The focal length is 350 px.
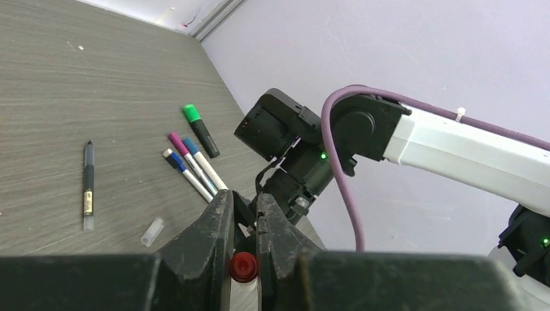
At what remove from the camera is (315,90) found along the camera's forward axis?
80.1cm

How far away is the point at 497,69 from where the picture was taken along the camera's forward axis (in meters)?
0.679

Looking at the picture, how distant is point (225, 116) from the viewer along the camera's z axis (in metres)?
0.752

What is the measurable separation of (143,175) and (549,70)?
0.710m

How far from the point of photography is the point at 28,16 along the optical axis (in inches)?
17.37

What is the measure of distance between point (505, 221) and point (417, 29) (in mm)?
407

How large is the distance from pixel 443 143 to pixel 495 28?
465mm

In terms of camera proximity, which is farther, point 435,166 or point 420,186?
point 420,186

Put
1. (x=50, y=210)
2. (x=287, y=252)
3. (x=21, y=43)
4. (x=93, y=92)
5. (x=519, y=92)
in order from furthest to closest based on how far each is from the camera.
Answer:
(x=519, y=92), (x=93, y=92), (x=21, y=43), (x=50, y=210), (x=287, y=252)

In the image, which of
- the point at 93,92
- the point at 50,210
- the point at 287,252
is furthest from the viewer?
the point at 93,92

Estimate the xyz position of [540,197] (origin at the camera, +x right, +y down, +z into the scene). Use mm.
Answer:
(250, 40, 348)

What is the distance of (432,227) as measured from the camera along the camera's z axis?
2.448ft

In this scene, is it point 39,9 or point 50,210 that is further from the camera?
point 39,9

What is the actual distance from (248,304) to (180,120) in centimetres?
31.9

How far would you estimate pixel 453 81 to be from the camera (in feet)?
2.316

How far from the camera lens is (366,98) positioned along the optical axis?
34.1 centimetres

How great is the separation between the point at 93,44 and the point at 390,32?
562mm

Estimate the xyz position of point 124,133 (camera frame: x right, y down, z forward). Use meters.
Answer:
(-0.208, -0.031, 0.472)

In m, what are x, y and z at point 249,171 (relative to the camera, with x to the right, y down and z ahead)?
(-0.053, 0.032, 0.706)

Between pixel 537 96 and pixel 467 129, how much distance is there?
43.4cm

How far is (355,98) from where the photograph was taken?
0.342 metres

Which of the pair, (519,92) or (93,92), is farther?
(519,92)

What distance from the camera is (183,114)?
62.1 cm
